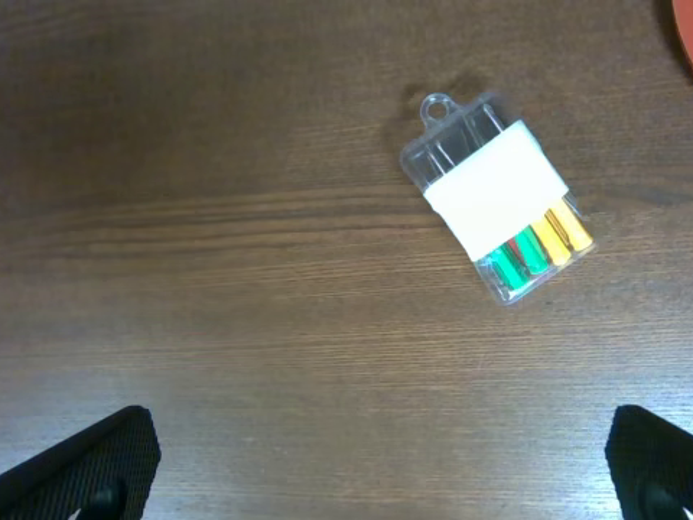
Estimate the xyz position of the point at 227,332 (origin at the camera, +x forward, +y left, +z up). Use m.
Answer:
(0.332, 0.082, -0.051)

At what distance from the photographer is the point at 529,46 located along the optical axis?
28.4 cm

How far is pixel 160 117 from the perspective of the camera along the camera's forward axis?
34.0 cm

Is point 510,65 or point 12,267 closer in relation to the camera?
point 510,65

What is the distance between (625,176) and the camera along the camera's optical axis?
273 millimetres

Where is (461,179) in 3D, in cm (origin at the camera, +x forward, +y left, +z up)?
(26.0, -6.5, 4.5)

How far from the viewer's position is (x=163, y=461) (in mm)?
346

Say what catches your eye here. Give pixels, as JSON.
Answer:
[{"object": "small clear case", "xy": [498, 198]}]

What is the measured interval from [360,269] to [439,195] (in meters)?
0.077

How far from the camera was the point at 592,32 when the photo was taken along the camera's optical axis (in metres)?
0.276

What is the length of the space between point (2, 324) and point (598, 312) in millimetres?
429

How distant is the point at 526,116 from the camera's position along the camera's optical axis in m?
0.285

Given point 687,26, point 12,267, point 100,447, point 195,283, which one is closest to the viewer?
point 100,447

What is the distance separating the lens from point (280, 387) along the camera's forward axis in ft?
1.065

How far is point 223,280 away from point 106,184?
11.5 cm

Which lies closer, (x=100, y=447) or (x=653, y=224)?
(x=100, y=447)

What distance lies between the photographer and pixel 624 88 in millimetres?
272

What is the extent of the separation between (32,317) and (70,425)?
86 mm
